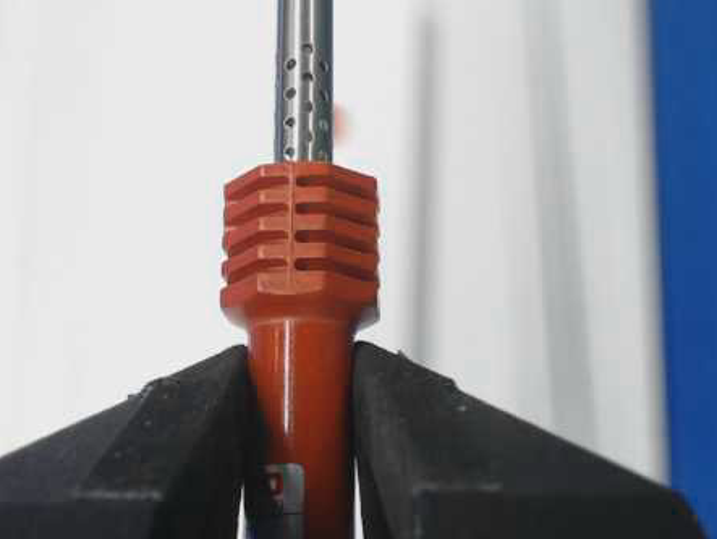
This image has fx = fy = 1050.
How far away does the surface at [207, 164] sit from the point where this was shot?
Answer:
Roughly 307 millimeters.
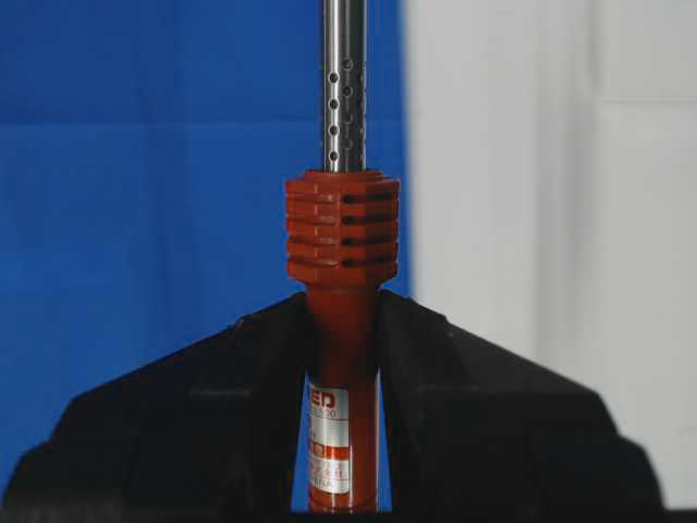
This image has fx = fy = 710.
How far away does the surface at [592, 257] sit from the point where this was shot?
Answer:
Roughly 321 millimeters.
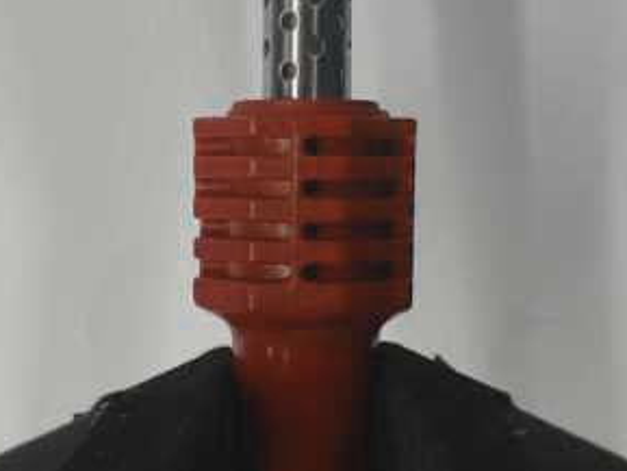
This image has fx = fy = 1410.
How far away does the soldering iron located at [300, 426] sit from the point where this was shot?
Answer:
Roughly 151 millimeters.
